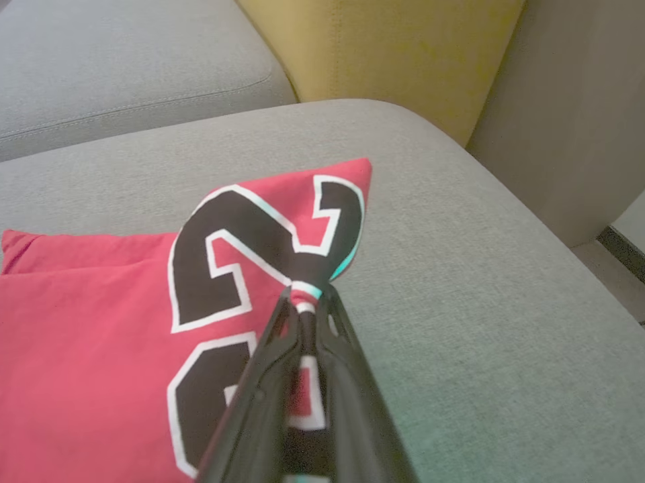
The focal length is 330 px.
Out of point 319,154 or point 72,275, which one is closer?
point 72,275

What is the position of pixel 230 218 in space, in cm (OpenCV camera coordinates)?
(-2.9, -0.7, 10.5)

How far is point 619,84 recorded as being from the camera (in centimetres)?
40.3

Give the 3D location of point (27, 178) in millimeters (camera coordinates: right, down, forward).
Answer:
(-254, -55, 270)

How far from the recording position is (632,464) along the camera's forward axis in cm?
14.7

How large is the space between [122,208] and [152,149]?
8.9 centimetres

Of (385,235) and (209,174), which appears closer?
(385,235)

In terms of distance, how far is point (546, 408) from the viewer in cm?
16.6

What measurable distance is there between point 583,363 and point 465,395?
0.240 ft

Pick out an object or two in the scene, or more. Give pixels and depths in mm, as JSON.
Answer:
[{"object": "garment", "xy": [76, 336], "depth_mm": 145}]

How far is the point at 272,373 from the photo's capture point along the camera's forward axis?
0.07 metres

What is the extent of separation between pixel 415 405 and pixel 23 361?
0.629ft

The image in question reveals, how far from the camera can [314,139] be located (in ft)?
1.05

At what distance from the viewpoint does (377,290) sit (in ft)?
0.68

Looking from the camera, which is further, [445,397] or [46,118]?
[46,118]

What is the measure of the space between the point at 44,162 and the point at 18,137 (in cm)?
18.3

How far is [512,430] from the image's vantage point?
15.8cm

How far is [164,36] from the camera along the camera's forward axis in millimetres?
530
